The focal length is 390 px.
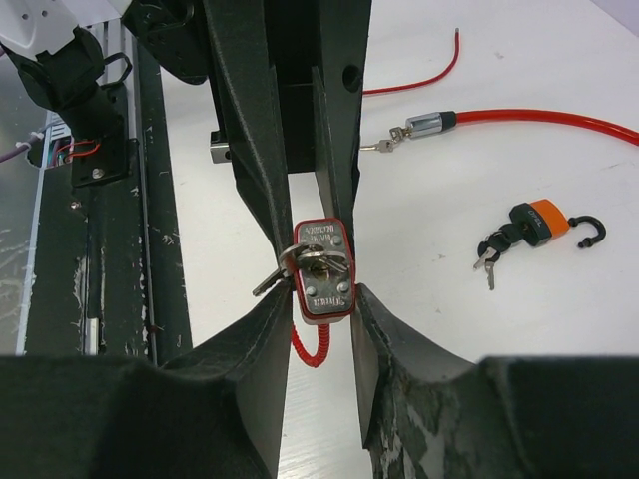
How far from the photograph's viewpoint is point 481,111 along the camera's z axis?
49.4 centimetres

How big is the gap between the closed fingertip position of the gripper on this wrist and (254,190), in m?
0.064

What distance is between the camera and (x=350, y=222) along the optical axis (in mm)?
154

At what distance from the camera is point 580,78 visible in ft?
1.748

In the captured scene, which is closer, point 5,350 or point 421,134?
point 5,350

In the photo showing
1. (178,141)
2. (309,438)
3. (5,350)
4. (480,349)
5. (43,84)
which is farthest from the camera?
(178,141)

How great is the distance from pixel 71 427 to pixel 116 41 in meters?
0.800

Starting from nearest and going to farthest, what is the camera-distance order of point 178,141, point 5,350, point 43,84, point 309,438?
point 309,438 < point 5,350 < point 43,84 < point 178,141

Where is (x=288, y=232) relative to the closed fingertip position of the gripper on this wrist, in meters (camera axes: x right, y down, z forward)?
(-0.013, -0.023, 0.002)

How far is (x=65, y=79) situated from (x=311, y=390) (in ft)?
1.420

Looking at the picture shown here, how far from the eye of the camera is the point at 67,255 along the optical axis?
0.436 meters

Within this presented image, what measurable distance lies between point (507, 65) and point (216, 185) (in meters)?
0.445

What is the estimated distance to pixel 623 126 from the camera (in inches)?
19.01

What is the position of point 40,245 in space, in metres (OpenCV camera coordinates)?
(-0.326, 0.002, 0.445)

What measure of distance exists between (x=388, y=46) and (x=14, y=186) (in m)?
0.560

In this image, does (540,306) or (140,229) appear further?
(140,229)

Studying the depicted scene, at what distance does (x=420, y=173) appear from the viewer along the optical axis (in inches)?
18.33

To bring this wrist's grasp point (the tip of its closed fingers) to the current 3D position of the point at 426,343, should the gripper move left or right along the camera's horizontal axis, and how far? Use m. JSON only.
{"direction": "right", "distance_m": 0.024}

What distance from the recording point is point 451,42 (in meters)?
0.594

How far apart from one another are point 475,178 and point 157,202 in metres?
0.384

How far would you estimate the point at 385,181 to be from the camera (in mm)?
463

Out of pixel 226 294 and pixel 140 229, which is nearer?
pixel 226 294

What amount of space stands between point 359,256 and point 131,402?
0.384 meters

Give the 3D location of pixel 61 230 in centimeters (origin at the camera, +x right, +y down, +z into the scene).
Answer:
(-30.8, -1.7, 45.6)

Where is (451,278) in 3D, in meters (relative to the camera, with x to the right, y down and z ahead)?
(0.129, 0.035, 0.393)

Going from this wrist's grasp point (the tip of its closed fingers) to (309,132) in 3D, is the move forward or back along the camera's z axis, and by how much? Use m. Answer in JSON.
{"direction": "forward", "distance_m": 0.043}

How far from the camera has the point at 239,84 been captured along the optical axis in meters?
0.146
